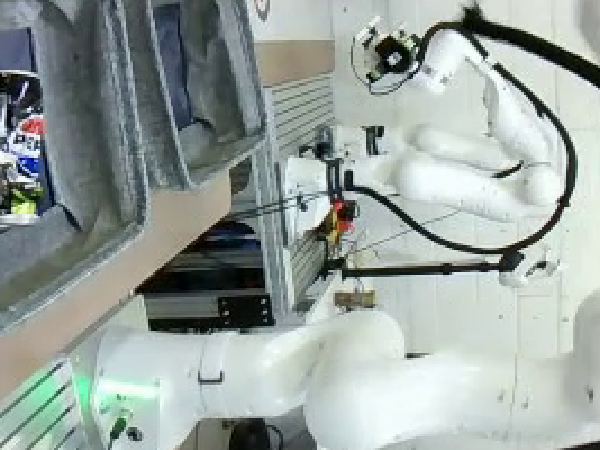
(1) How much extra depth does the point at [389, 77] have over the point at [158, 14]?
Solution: 102cm
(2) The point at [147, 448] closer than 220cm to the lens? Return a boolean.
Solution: true
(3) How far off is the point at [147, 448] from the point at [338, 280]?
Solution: 168cm
